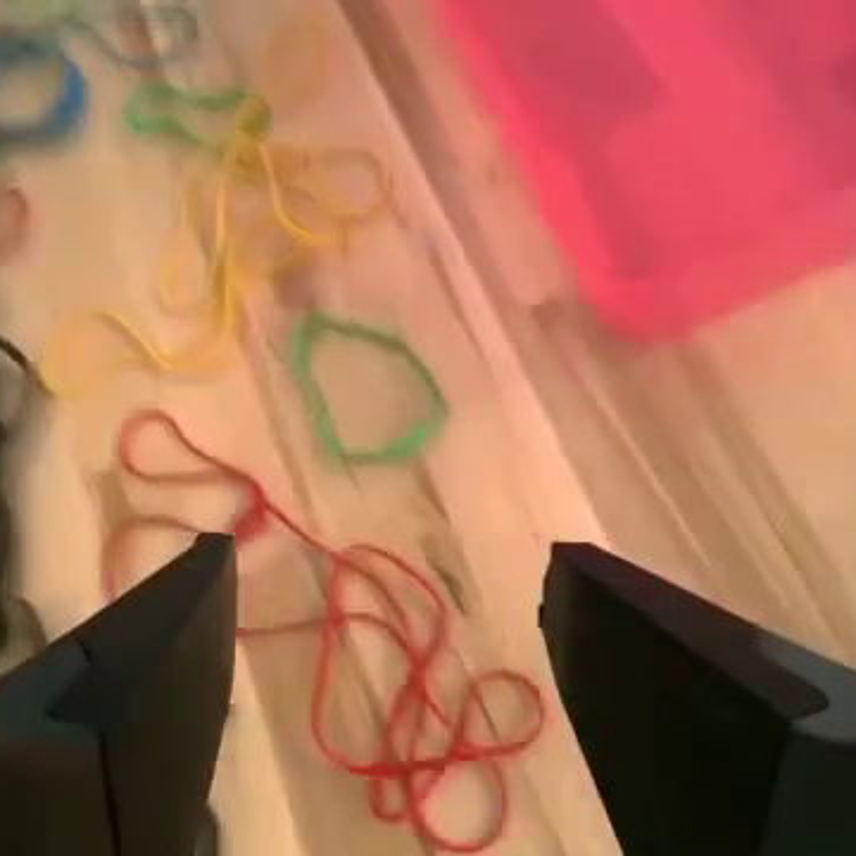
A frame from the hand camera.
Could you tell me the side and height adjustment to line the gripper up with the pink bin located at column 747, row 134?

Along its own axes, the gripper should go toward the pink bin by 13 cm right and 6 cm up.

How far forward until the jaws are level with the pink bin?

Looking down the gripper's axis, the fingertips are behind the pink bin by 18 cm.

